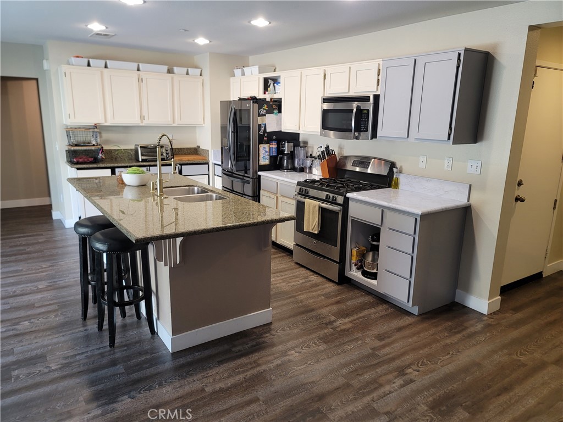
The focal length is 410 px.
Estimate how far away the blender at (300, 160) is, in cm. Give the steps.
Edges: (301, 145), (298, 172)
Physical size ≈ 34.4 cm
Size in the image = √((301 - 298)² + (172 - 145)²) = 27 px
Distance from the camera = focal length × physical size / size in the image = 410 × 34.4 / 27 = 522.4 cm
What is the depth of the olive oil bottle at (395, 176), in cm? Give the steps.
Edges: (396, 166), (394, 189)
Physical size ≈ 22.9 cm
Size in the image = √((396 - 394)² + (189 - 166)²) = 23 px
Distance from the camera = focal length × physical size / size in the image = 410 × 22.9 / 23 = 408.2 cm
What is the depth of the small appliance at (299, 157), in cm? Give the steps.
Edges: (300, 145), (299, 172)
Physical size ≈ 34.4 cm
Size in the image = √((300 - 299)² + (172 - 145)²) = 27 px
Distance from the camera = focal length × physical size / size in the image = 410 × 34.4 / 27 = 522.4 cm
